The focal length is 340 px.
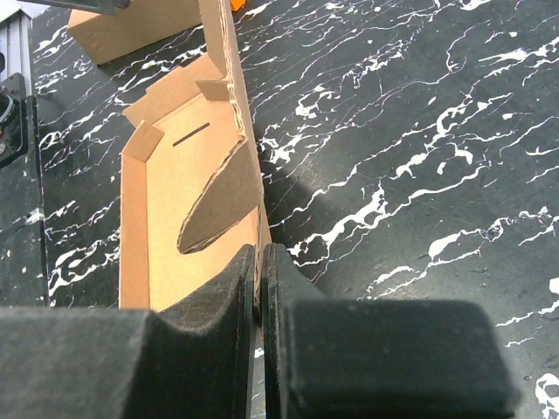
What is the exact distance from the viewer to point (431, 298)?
0.234m

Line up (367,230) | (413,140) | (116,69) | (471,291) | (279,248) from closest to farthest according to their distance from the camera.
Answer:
(279,248) < (471,291) < (367,230) < (413,140) < (116,69)

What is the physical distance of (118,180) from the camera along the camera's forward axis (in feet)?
1.256

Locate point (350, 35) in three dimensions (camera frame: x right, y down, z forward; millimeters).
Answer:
(75, -189, 364)

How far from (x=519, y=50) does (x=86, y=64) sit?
55.3 cm

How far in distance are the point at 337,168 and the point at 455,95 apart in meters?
0.119

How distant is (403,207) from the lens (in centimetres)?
26.7

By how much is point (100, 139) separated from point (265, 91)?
0.218 meters

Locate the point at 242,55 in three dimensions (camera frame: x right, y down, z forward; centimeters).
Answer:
(-4.5, -18.7, 40.7)

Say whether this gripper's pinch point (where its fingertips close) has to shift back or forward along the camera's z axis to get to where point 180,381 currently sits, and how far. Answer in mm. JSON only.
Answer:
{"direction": "back", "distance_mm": 101}

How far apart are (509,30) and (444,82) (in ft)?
0.252

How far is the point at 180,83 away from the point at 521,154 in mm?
303

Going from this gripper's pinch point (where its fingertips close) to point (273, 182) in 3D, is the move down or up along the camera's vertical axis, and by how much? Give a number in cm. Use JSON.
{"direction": "up", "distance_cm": 4.4}

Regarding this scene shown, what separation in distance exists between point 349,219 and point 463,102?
0.140 m

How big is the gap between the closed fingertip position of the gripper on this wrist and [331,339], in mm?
117

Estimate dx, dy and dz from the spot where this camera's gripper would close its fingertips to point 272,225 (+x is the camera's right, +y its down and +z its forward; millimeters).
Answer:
(2, -6, 147)

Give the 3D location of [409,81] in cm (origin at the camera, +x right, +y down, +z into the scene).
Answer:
(11.9, -12.1, 31.5)

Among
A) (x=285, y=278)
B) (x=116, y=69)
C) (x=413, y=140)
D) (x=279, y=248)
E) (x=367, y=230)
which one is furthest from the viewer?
(x=116, y=69)

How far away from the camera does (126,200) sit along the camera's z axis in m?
0.327

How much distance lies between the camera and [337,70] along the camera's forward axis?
0.348 meters

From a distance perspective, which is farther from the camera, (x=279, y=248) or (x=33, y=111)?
(x=33, y=111)

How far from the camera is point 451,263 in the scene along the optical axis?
239 mm

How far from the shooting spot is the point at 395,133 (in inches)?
11.67

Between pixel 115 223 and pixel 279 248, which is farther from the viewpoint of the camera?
pixel 115 223

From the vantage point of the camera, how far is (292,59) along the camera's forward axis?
376mm

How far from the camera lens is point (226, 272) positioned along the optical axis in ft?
0.354
